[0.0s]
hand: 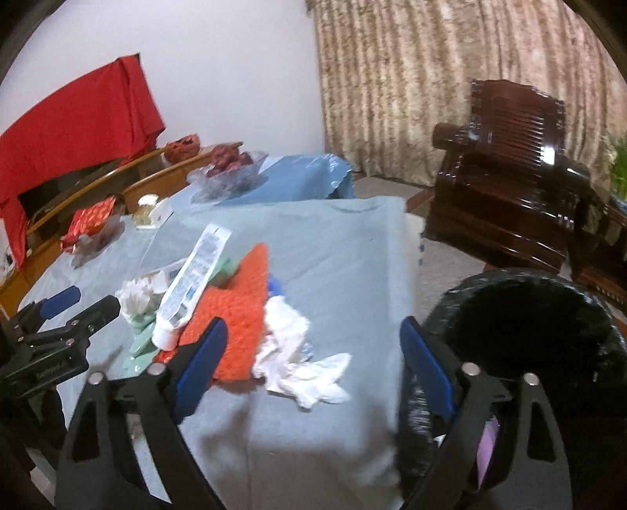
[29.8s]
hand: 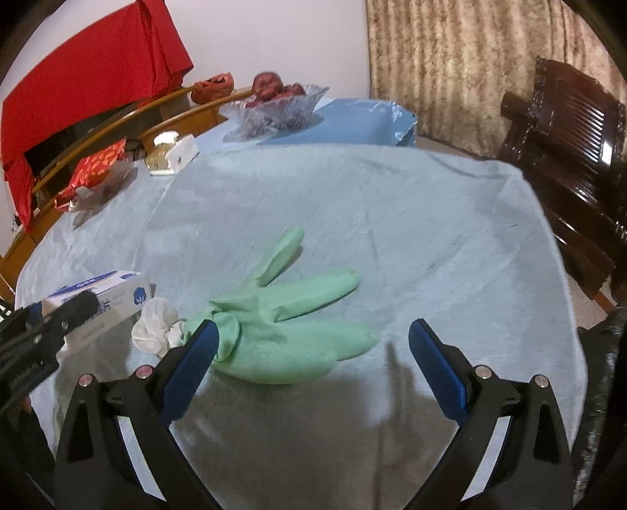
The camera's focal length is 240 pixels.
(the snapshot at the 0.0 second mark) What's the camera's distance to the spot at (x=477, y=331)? about 24.2 cm
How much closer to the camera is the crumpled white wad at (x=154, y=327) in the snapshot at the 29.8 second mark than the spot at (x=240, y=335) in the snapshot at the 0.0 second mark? 4.5 cm
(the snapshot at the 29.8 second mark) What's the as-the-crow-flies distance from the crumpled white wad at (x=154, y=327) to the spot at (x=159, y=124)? about 118.0 cm
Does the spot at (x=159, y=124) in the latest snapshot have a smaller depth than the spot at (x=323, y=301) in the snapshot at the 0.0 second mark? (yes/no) no
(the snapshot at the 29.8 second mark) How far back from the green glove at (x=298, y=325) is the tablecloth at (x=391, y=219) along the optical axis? about 8.0 cm
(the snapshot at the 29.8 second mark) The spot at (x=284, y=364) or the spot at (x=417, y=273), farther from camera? the spot at (x=417, y=273)
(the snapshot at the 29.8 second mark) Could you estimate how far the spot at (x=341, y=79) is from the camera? about 167.8 cm
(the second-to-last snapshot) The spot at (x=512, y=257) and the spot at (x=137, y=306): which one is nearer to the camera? the spot at (x=137, y=306)
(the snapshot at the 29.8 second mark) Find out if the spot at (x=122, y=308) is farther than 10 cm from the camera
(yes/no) yes
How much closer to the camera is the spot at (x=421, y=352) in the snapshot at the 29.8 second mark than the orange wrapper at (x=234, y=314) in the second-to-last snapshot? 8.3 cm
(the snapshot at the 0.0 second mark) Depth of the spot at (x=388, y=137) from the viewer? about 187.6 cm
